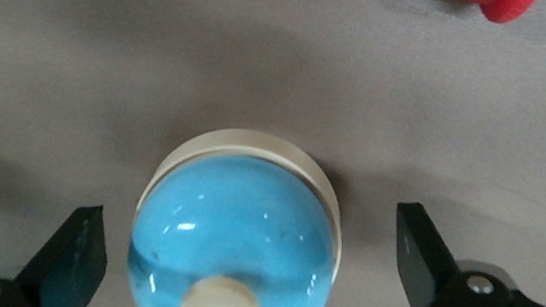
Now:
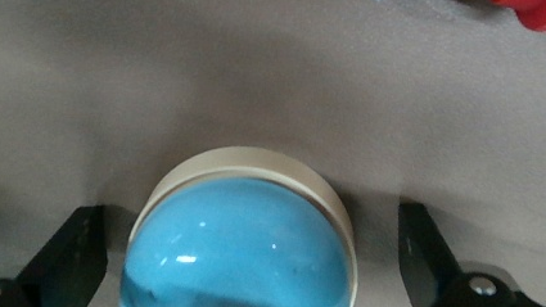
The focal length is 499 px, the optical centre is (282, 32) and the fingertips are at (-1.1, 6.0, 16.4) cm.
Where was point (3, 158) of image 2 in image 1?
[21, 141]
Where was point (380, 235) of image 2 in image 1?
[363, 210]
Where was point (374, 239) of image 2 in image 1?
[357, 213]
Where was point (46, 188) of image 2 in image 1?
[61, 168]
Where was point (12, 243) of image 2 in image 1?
[30, 218]
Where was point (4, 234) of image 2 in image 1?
[23, 210]
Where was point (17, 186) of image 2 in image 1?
[34, 167]
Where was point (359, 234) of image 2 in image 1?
[343, 208]
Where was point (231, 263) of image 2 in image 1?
[227, 230]
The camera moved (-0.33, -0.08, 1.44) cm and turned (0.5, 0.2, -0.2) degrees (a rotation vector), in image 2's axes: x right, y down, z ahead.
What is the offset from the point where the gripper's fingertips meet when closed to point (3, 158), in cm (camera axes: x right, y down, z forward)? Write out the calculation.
In image 1: (21, 141)
Lens distortion: small
Without the rotation = (21, 141) rotated by (-0.5, -0.2, 0.2) degrees = (18, 145)
Disparity in x = 18 - 3 = 15 px
Pixels from centre = 18 - 282 = -264 px
Depth = (focal length * move right - pixels from centre * move ahead) / disparity = (499 * (-0.33) - (-264) * 1.44) / 15 = (-164.67 - (-380.16)) / 15 = 215.49 / 15 = 14.4 cm
Right of the camera = (x - centre x) * depth / focal length = (3 - 282) * 14.4 / 499 = -8.1 cm
Down from the camera = (y - centre y) * depth / focal length = (158 - 32) * 14.4 / 499 = 3.6 cm
Offset = (right, down, depth) - fingertips = (-8.1, 3.6, 14.4) - (-1.1, 6.0, 16.4) = (-7.0, -2.4, -2.0) cm
Is that point where the fingertips would close? no
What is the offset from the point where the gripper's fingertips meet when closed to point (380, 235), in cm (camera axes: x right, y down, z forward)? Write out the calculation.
In image 1: (363, 210)
Lens distortion: small
Without the rotation = (363, 210) rotated by (-0.5, -0.2, 0.2) degrees = (361, 215)
Disparity in y = 215 - 235 = -20 px
Pixels from centre = 215 - 32 = 183 px
Depth = (focal length * move down - pixels from centre * move ahead) / disparity = (499 * (-0.08) - 183 * 1.44) / (-20) = (-39.92 - 263.52) / (-20) = -303.44 / (-20) = 15.2 cm
Right of the camera = (x - centre x) * depth / focal length = (380 - 282) * 15.2 / 499 = 3.0 cm
Down from the camera = (y - centre y) * depth / focal length = (235 - 32) * 15.2 / 499 = 6.2 cm
Offset = (right, down, depth) - fingertips = (3.0, 6.2, 15.2) - (-1.1, 6.0, 16.4) = (4.1, 0.2, -1.2) cm
Is that point where the fingertips would close? maybe
